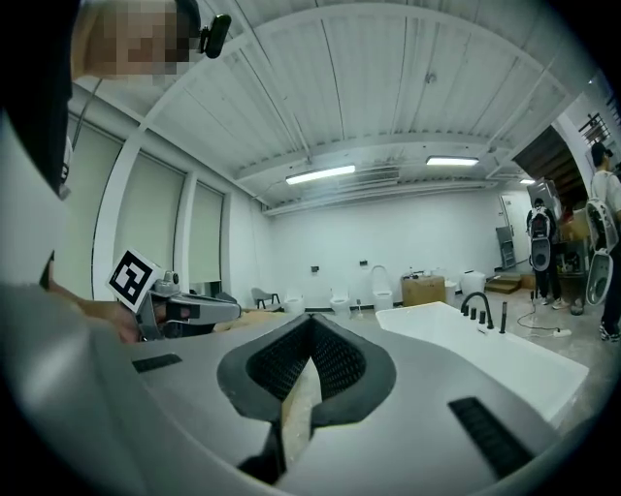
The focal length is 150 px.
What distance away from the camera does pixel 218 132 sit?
1.54 m

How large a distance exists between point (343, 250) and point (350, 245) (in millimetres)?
221

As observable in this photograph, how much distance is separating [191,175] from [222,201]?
919 millimetres

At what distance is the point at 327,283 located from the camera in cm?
349.3

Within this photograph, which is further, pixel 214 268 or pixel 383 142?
pixel 214 268

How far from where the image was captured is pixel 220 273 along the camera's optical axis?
245.7 centimetres

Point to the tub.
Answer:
(485,350)

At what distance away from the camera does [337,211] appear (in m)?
3.69

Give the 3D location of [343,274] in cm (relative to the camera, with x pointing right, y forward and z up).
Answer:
(77.3, 342.6, -74.5)

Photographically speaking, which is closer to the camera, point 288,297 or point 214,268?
point 214,268

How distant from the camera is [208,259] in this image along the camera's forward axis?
2.25 metres

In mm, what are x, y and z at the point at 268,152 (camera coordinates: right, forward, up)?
(-702, 2167, 1513)

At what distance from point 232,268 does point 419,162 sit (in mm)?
4033

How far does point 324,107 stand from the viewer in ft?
4.66

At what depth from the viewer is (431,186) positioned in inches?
105.35

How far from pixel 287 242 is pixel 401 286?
9.933ft

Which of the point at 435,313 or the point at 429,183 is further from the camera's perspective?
the point at 429,183

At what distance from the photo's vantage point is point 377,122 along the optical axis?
164.3cm
